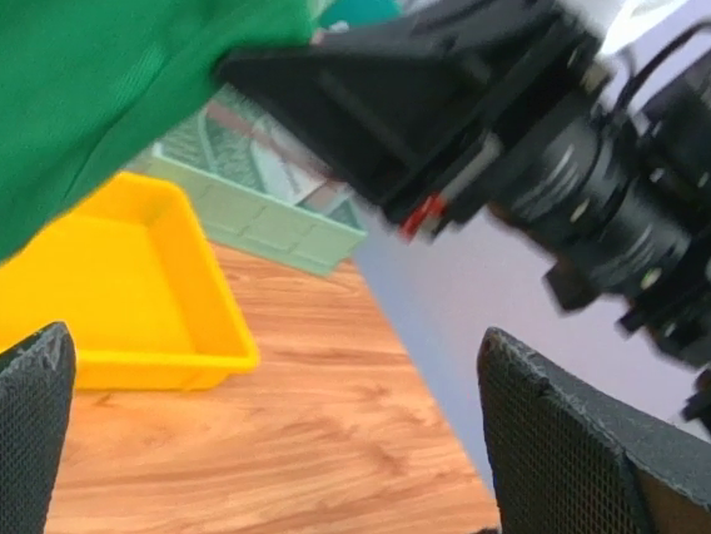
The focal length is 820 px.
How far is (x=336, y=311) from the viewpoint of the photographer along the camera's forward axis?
107.3 centimetres

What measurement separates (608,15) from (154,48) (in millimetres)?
161

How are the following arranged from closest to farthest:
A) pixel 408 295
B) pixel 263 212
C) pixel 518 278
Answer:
pixel 263 212 → pixel 518 278 → pixel 408 295

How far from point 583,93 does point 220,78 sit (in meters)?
0.126

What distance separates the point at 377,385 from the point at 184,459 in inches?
13.59

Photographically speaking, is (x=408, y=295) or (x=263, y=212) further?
(x=408, y=295)

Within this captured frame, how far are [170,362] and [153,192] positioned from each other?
0.244m

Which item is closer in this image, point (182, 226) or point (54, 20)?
point (54, 20)

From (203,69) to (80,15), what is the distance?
0.045 metres

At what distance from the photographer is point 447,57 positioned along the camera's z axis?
0.926ft

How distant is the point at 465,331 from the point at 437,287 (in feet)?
0.240

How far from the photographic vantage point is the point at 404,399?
1046 millimetres

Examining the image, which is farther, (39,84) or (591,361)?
(591,361)

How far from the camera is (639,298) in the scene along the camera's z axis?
1.263ft

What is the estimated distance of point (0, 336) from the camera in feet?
2.212

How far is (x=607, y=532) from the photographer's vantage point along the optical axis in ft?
0.305

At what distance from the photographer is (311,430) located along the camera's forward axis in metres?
0.878

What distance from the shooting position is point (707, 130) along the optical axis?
327mm

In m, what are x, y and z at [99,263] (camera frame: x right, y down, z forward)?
(-0.266, -0.003, 0.820)

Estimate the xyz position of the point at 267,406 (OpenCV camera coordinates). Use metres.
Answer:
(-0.095, 0.146, 0.855)

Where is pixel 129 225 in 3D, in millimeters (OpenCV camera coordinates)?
(-255, -47, 892)

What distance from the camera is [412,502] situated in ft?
3.014

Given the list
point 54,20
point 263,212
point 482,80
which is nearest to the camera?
point 54,20
